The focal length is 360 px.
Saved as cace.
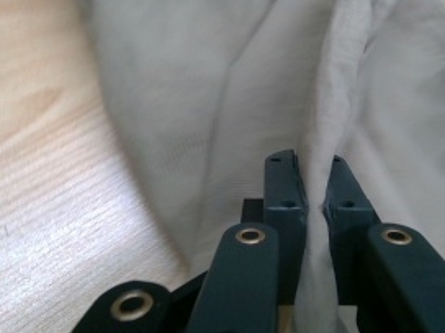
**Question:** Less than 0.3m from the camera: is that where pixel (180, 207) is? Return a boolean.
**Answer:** True

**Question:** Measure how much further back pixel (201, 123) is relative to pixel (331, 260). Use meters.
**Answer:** The gap is 0.084m.

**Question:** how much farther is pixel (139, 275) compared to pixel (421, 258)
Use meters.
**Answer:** Pixel (139, 275) is farther by 0.071m.

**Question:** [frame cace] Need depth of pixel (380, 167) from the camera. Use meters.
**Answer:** I'd estimate 0.173m.

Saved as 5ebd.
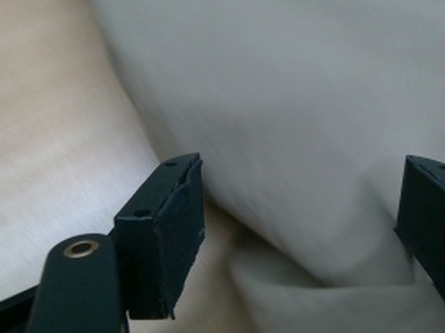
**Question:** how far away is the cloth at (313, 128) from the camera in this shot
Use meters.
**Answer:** Around 0.145m.

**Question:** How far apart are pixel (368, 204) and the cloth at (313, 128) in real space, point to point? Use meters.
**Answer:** About 0.040m apart.

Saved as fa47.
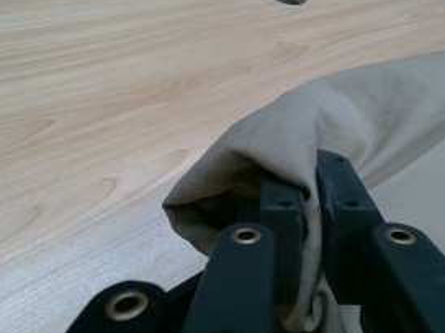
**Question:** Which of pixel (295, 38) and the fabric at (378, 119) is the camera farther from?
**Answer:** Looks like pixel (295, 38).

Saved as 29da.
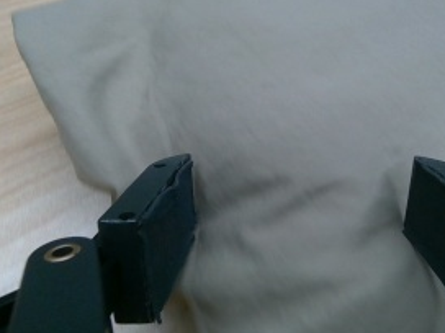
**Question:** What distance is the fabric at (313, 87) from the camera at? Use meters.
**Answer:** Its depth is about 0.158m.

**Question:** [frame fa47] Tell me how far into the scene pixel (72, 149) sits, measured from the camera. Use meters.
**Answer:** 0.245m or so.

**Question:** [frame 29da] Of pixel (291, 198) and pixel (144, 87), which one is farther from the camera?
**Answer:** Probably pixel (144, 87).

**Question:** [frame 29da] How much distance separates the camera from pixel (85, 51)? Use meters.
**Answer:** It's 0.178m away.

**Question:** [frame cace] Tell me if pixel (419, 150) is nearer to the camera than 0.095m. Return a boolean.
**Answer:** False

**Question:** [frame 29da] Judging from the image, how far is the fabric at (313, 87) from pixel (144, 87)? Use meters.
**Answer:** Roughly 0.078m in a straight line.

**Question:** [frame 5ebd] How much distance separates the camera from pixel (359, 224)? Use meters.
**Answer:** It's about 0.119m away.

